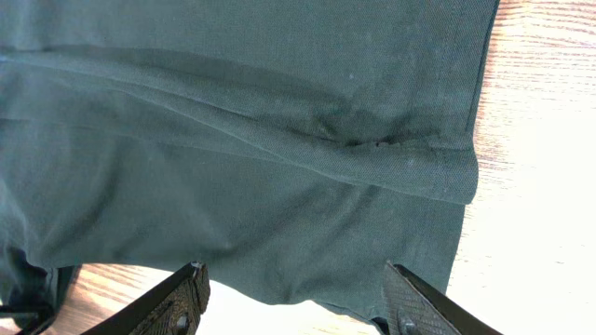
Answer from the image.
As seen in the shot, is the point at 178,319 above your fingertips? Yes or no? No.
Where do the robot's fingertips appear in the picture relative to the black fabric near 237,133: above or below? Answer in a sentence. In the picture, the robot's fingertips are below the black fabric near 237,133.
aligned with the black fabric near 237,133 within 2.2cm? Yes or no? No.
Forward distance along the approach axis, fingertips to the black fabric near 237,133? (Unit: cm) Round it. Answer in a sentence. The gripper's remaining advance to be level with the black fabric near 237,133 is 13cm.
